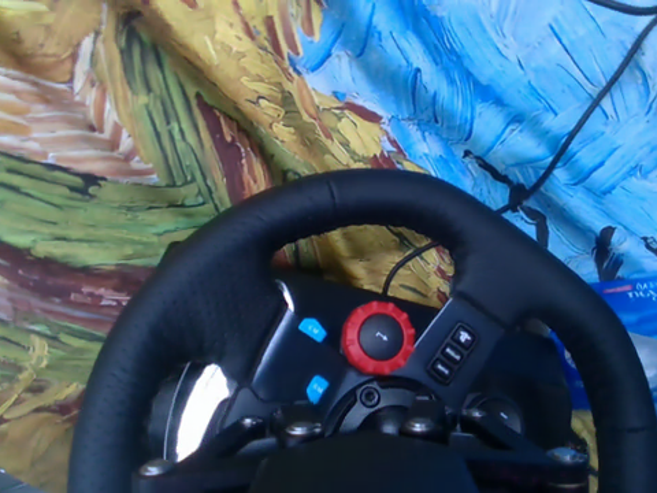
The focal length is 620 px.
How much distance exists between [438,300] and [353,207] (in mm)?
161

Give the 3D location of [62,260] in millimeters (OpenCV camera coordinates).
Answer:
(-173, 9, 420)

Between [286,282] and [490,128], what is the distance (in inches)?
6.20

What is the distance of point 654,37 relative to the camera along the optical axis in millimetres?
344

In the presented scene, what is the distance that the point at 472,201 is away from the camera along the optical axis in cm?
30.8

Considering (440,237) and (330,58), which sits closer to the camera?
(440,237)

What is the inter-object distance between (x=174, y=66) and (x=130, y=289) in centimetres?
15.8

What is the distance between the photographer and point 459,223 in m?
0.30

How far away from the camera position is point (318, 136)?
14.64 inches

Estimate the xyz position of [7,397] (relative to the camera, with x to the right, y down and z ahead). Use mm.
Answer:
(-238, 113, 482)

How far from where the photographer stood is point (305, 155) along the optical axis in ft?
1.22

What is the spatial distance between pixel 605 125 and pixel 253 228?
234 millimetres

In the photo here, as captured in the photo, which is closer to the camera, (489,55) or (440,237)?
(440,237)

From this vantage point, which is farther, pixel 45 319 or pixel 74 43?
pixel 45 319

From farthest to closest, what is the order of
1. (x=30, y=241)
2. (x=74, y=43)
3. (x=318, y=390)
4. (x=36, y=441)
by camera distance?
1. (x=36, y=441)
2. (x=30, y=241)
3. (x=74, y=43)
4. (x=318, y=390)

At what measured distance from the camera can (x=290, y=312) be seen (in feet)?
0.94

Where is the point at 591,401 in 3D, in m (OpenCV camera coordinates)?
(0.137, 0.081, 0.314)

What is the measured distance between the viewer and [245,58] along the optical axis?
1.134 feet

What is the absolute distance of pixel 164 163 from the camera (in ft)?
1.25

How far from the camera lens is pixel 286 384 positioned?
282 millimetres

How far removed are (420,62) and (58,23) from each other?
0.20 meters

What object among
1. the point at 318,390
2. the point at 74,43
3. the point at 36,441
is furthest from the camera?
the point at 36,441

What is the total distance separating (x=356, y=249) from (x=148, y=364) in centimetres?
17.8
